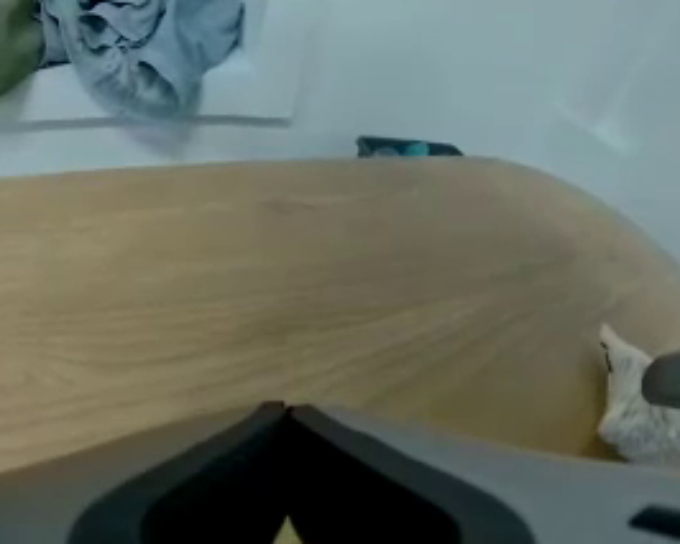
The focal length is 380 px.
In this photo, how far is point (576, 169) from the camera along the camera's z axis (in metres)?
1.15

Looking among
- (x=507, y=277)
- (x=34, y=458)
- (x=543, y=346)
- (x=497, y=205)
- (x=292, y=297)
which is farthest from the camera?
(x=497, y=205)

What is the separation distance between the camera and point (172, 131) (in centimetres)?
65.8

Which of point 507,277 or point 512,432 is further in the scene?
point 507,277

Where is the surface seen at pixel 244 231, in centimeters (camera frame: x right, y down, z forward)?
(-6.3, -2.6, 24.7)

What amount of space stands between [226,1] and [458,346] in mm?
770

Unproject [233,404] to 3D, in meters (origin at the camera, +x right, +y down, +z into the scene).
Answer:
(-0.047, 0.061, 0.169)

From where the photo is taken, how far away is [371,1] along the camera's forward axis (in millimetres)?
624

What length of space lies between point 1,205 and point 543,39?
3.820 ft

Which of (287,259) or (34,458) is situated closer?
(34,458)

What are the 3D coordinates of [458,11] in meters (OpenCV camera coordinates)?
(0.270, -0.548, 0.710)

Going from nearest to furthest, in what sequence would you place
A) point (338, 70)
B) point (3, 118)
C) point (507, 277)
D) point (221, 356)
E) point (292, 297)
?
1. point (221, 356)
2. point (292, 297)
3. point (507, 277)
4. point (3, 118)
5. point (338, 70)

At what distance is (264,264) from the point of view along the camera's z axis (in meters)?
0.23

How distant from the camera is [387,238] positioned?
0.920 ft

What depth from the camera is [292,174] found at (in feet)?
1.01

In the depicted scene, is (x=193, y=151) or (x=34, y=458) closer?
(x=34, y=458)

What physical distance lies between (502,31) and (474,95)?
17.3cm

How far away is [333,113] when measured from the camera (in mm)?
785

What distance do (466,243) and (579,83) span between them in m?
1.15

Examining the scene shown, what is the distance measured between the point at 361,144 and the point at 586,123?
83.1cm

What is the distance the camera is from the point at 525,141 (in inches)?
44.92

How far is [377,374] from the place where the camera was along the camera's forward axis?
201mm

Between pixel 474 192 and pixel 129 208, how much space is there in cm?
30.9
